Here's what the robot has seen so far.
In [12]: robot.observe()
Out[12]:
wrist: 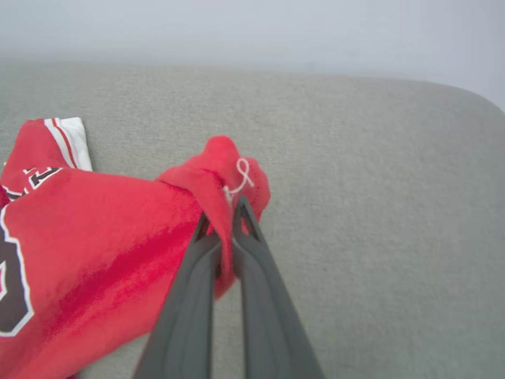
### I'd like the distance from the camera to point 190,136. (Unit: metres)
The depth is 0.280 m.

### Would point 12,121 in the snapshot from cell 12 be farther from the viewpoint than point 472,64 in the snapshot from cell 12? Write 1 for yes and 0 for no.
0

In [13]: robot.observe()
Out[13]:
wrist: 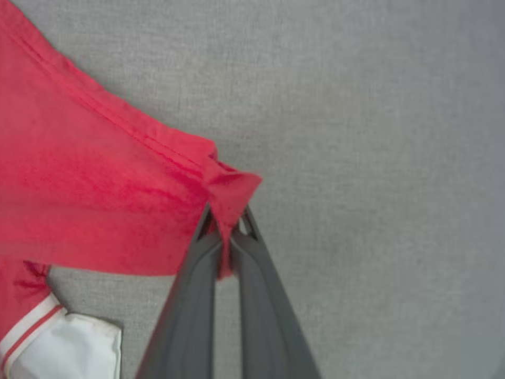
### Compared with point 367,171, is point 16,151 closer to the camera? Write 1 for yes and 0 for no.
1

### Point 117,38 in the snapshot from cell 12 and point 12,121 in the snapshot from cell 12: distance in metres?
Looks like 0.279 m.

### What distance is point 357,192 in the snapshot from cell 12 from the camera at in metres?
Around 0.261 m.

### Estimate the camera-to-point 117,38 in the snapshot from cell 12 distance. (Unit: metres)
Estimated at 0.463 m.

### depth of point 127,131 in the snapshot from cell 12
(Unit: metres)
About 0.280 m.

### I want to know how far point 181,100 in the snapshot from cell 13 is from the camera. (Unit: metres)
It's 0.169 m away.

